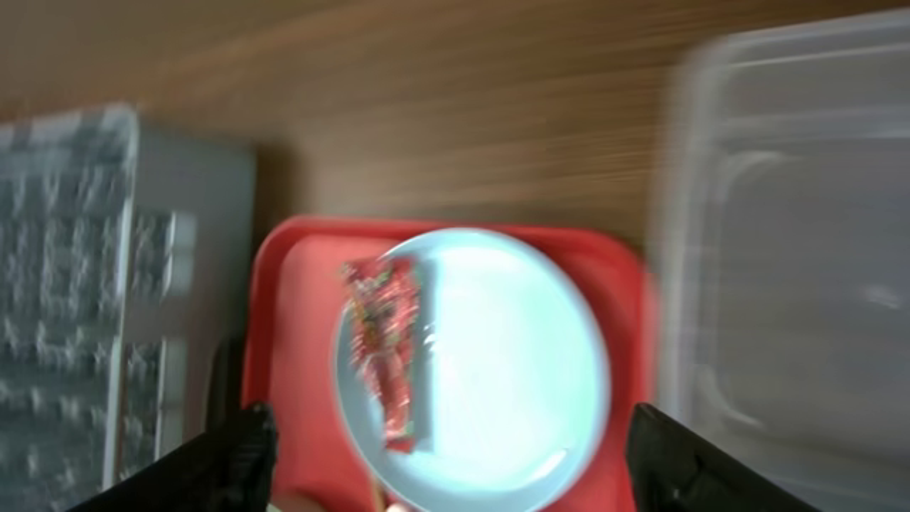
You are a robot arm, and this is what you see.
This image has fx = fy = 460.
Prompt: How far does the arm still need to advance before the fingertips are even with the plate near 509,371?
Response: Around 16.6 cm to go.

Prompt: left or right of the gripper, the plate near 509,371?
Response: The answer is right.

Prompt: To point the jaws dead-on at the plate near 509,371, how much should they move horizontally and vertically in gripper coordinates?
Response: Move 3.7 cm to the right and 11.9 cm down.

